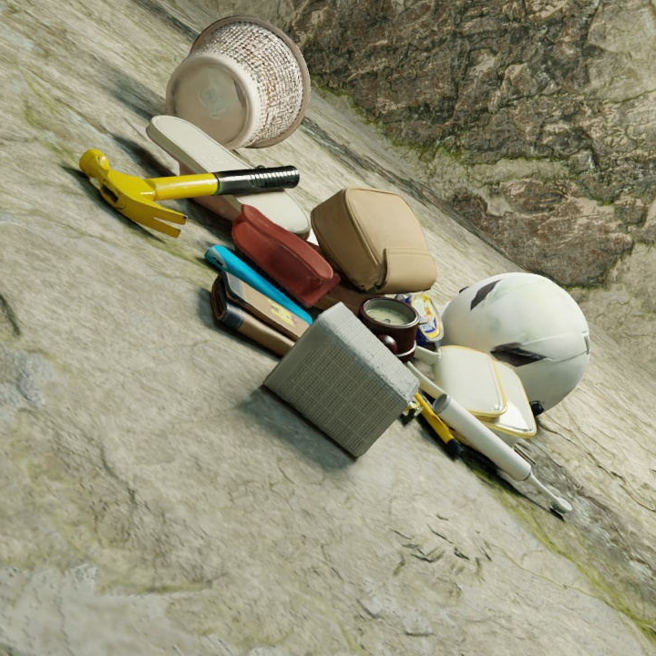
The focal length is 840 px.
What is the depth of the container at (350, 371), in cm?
78.9
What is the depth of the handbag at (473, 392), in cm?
104.6
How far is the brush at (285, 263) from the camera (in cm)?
100.2
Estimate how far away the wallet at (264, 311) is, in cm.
86.6
